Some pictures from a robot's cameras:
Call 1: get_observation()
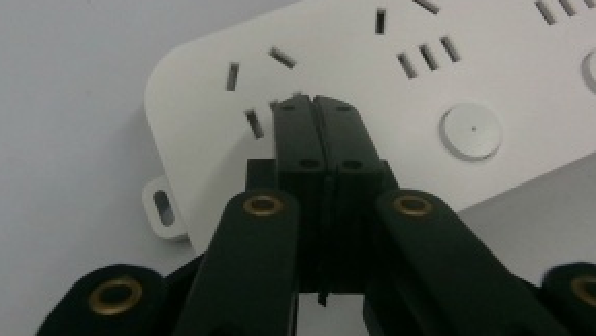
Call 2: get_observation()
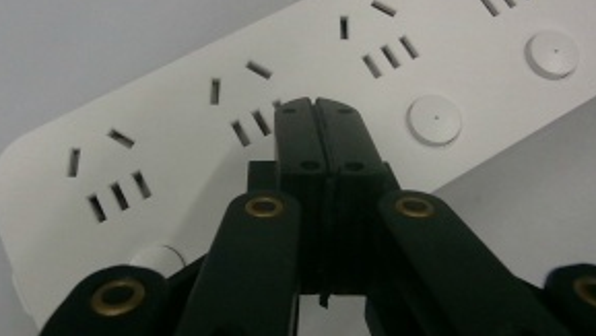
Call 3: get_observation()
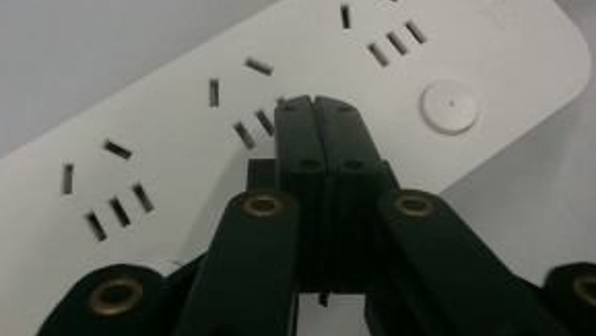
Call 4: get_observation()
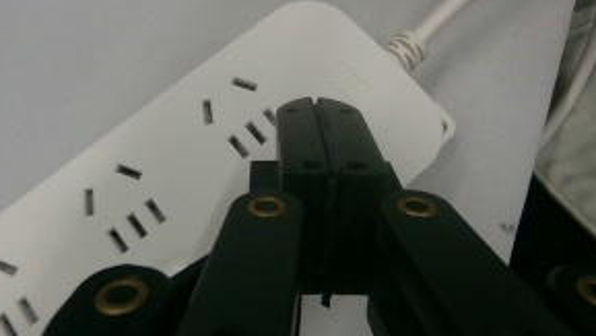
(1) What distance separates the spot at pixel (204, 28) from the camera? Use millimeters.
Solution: 174
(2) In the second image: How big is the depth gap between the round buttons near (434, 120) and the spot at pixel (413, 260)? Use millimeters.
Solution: 61
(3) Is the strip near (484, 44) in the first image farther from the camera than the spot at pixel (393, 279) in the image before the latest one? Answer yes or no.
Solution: Yes.
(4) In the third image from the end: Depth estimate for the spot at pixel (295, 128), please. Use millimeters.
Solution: 95
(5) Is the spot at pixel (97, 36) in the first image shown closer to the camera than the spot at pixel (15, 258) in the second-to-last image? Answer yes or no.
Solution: No.
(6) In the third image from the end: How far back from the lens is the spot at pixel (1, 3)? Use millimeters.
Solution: 161
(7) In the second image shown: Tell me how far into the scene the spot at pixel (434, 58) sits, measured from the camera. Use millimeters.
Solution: 130
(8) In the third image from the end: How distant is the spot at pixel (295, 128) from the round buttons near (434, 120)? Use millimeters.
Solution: 47
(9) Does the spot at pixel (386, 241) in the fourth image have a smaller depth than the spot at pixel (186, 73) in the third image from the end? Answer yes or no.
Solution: Yes.
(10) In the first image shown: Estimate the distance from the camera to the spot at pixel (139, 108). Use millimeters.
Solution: 144
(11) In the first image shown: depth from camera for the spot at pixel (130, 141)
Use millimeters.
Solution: 141
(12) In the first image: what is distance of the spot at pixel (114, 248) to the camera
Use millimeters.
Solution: 132
